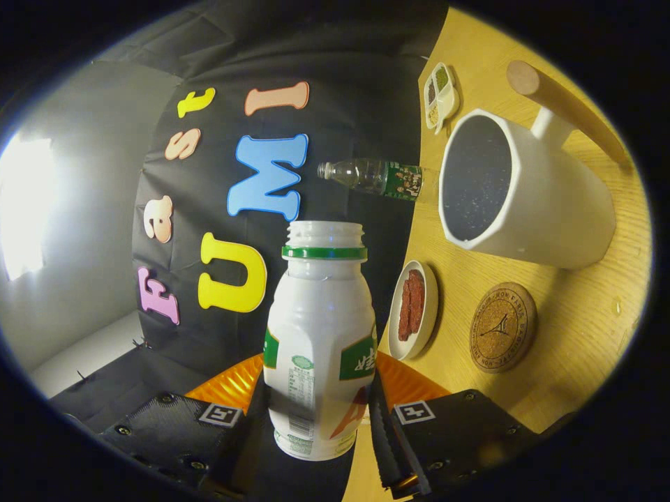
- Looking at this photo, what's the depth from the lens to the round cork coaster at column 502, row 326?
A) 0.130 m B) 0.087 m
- A
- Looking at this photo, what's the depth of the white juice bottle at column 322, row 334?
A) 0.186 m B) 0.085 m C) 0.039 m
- B
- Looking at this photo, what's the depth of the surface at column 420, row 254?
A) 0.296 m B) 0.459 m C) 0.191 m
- B
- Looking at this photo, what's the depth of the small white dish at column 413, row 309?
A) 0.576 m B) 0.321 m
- B
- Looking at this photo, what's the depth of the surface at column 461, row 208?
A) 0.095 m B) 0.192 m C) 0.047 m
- A
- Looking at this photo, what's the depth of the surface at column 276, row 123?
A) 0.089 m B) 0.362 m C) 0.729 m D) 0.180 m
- C
